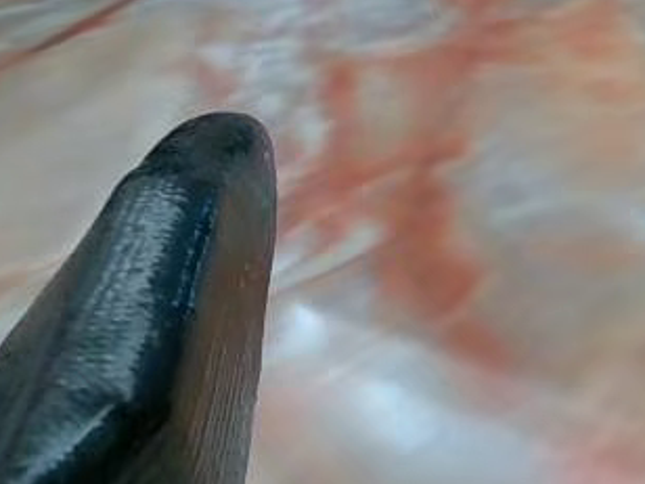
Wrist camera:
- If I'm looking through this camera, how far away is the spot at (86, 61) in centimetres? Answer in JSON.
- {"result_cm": 43.4}
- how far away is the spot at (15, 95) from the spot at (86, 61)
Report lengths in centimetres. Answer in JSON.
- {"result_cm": 4.0}
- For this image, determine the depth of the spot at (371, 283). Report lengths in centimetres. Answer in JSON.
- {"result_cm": 23.0}
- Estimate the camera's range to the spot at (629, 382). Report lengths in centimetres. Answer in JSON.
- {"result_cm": 18.1}
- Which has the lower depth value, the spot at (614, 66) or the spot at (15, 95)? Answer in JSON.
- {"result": "spot at (614, 66)"}
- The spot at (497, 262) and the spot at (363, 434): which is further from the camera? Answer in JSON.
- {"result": "spot at (497, 262)"}
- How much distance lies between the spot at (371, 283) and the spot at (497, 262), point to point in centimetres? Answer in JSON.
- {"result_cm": 3.4}
